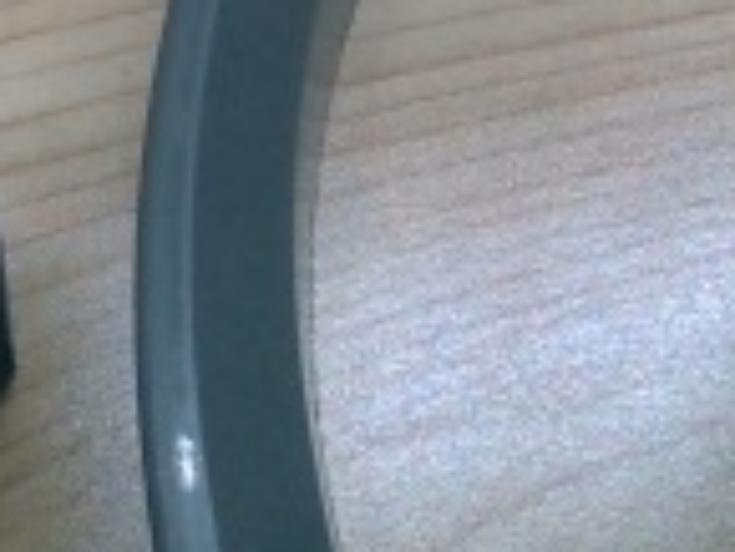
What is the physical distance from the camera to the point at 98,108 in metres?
0.11

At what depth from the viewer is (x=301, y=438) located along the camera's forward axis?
0.290 ft

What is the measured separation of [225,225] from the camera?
0.09 metres

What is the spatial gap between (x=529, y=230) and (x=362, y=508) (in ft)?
0.10

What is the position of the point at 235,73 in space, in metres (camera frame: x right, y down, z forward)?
(-0.012, -0.018, 0.097)

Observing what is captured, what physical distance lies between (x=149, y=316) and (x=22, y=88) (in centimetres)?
4.0

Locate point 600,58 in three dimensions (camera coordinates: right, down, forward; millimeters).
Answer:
(25, -24, 118)

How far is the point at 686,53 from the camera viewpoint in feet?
0.39

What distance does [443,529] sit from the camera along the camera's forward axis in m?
0.10

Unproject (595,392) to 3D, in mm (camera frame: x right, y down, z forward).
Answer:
(21, 11, 105)

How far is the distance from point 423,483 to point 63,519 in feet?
0.10

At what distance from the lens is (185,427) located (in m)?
0.09

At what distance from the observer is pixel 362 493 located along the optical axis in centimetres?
10.1

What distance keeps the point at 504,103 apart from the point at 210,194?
0.124ft

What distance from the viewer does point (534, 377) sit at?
105mm

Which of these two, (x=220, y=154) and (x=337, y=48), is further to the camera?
(x=337, y=48)

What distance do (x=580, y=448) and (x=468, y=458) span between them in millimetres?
10

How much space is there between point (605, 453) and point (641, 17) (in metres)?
0.05

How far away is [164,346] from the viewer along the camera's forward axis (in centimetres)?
8.8
